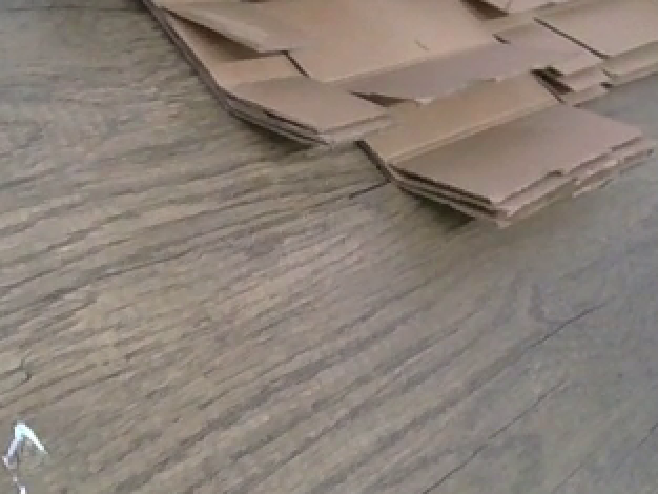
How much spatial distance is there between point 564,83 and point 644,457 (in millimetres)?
256

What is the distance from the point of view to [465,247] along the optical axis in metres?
0.403

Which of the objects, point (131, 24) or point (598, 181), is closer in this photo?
point (131, 24)

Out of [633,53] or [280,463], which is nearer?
[280,463]

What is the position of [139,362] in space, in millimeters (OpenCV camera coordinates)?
(-65, 39, 279)

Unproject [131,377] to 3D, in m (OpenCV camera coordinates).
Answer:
(-0.066, 0.044, 0.273)

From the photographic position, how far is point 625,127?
491 mm

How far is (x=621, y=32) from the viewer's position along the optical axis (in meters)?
0.619

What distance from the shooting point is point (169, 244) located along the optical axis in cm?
31.6

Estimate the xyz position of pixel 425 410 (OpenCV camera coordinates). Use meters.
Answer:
(0.038, 0.065, 0.327)

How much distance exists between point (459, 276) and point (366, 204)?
5.4cm

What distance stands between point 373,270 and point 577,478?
121mm

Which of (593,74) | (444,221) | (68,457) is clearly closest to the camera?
(68,457)

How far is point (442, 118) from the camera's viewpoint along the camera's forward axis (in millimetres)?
450

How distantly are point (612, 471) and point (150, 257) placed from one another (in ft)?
0.704

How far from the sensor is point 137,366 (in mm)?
277

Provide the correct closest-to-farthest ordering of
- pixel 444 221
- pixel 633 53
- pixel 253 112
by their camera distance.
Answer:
pixel 253 112 → pixel 444 221 → pixel 633 53

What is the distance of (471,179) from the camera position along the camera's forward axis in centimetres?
39.2

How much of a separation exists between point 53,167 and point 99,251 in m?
0.042

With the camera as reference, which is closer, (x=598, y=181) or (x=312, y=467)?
(x=312, y=467)

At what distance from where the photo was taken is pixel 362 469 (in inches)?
11.62

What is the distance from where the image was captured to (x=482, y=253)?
407 mm

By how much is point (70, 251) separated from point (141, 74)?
11.0 centimetres
